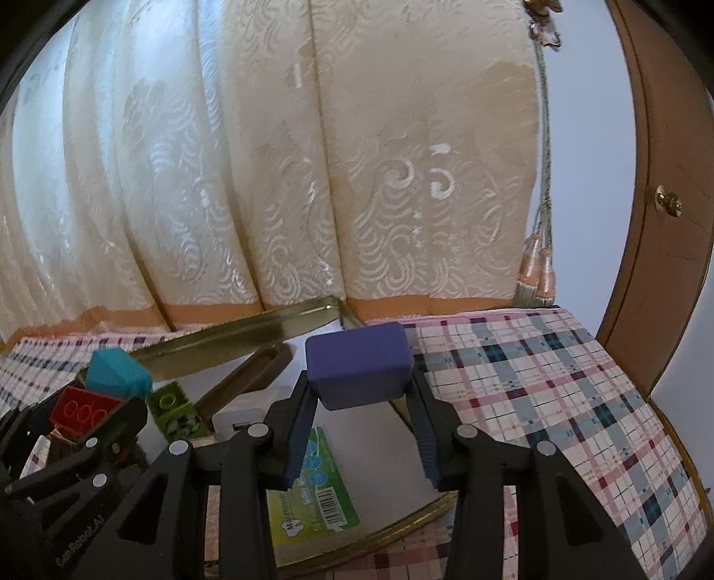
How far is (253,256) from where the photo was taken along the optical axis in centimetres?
26.4

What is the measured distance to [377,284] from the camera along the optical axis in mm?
279

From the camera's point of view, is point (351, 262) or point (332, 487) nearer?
point (332, 487)

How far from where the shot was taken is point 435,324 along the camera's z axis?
28.8 centimetres

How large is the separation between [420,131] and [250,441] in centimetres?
23.5

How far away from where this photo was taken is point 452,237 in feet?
0.831

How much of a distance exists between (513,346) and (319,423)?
205mm

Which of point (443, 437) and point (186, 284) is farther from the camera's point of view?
point (186, 284)

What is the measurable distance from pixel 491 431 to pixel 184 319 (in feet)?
1.161

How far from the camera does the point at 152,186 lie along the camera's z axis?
0.652ft

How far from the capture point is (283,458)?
6.8 centimetres

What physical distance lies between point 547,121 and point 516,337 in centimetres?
27.9

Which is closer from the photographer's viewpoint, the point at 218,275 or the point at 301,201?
the point at 301,201

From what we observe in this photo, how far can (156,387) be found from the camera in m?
0.204

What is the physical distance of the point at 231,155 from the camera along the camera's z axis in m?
0.205

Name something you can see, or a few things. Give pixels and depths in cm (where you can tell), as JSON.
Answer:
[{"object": "purple block", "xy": [359, 370], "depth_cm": 9.7}, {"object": "green brick", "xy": [172, 408], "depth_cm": 14.5}, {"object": "wooden door", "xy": [670, 178]}, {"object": "plaid tablecloth", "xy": [535, 379], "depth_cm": 21.1}, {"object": "green card", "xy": [319, 495], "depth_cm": 11.4}]

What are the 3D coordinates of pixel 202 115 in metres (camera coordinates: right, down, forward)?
(-0.142, -0.172, 0.171)

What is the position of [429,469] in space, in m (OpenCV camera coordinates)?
(0.021, 0.049, 0.071)
